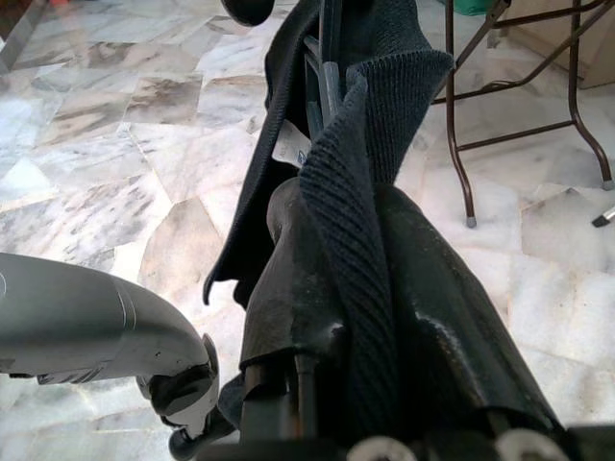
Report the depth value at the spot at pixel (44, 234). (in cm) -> The spot at pixel (44, 234) sits about 136.1 cm away.
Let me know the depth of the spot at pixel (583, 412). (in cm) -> The spot at pixel (583, 412) sits about 77.8 cm away.
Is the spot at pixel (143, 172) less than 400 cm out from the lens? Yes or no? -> Yes.
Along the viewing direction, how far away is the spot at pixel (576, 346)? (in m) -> About 0.865 m from the camera.
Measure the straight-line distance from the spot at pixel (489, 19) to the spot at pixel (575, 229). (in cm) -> Straight line: 61.2 cm.
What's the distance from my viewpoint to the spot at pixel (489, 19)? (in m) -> The spot at pixel (489, 19) sits about 0.890 m away.
